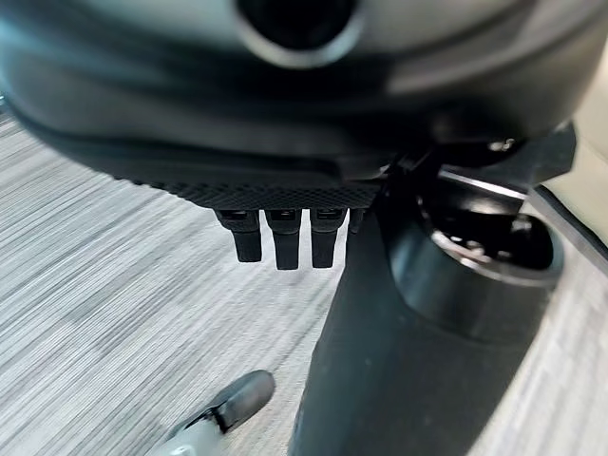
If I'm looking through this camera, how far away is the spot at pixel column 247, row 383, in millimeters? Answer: 510 millimeters.
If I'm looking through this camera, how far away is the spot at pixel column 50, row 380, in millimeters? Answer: 450 millimeters.
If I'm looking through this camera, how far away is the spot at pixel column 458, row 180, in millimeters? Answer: 62 millimeters.
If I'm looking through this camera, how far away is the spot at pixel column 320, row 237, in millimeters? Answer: 142 millimeters.
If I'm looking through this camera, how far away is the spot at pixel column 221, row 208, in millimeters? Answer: 88 millimeters.
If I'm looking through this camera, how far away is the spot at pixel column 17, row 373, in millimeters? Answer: 441 millimeters.
